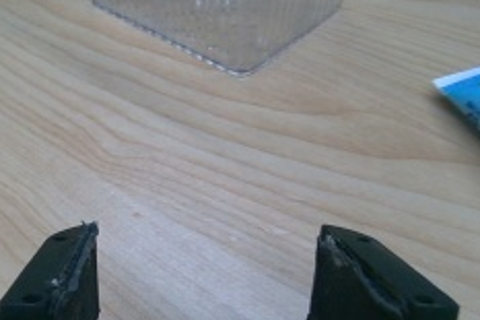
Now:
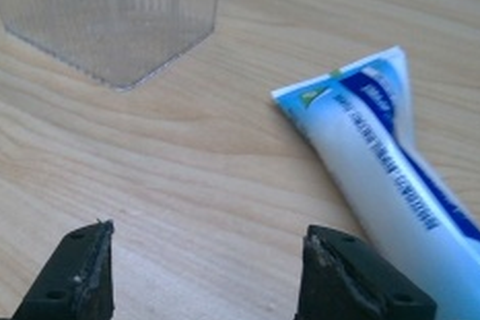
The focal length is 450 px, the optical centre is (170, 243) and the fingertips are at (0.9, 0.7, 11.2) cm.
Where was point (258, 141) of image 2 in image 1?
[422, 143]
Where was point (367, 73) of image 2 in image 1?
out of view
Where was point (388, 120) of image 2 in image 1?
out of view
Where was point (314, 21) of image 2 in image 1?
out of view
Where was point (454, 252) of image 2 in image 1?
out of view
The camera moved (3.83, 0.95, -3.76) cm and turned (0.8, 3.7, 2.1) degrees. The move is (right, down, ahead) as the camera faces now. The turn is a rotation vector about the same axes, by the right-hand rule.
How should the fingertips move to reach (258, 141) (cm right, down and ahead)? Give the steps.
Match in image 1: (422, 143)
Lens distortion: small
With the camera's turn undone = (422, 143) rotated by (-0.8, -3.7, -2.1) degrees = (381, 144)
Parallax in x = 381 - 258 = 123 px
Pixels from centre = 381 - 170 = 211 px
Depth = (focal length * move right - pixels from centre * move ahead) / parallax = (450 * 3.83 - 211 * (-3.76)) / 123 = (1723.5 - (-793.36)) / 123 = 2516.86 / 123 = 20.5 cm
Right of the camera = (x - centre x) * depth / focal length = (258 - 170) * 20.5 / 450 = 4.0 cm
Down from the camera = (y - centre y) * depth / focal length = (141 - 243) * 20.5 / 450 = -4.6 cm
From the fingertips = (right, down, depth) - fingertips = (4.0, -4.6, 20.5) - (0.9, 0.7, 11.2) = (3.1, -5.3, 9.3) cm
Between the fingers? no
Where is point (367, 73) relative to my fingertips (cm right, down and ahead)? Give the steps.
Match in image 1: out of view, so can't triangulate
Estimated depth ≈ 19.2 cm
Right of the camera = (x - centre x) * depth / focal length = (367 - 170) * 19.2 / 450 = 8.4 cm
Down from the camera = (y - centre y) * depth / focal length = (73 - 243) * 19.2 / 450 = -7.3 cm
From the fingertips = (right, down, depth) - fingertips = (8.4, -7.3, 19.2) - (0.9, 0.7, 11.2) = (7.5, -8.0, 8.0) cm
Between the fingers? no
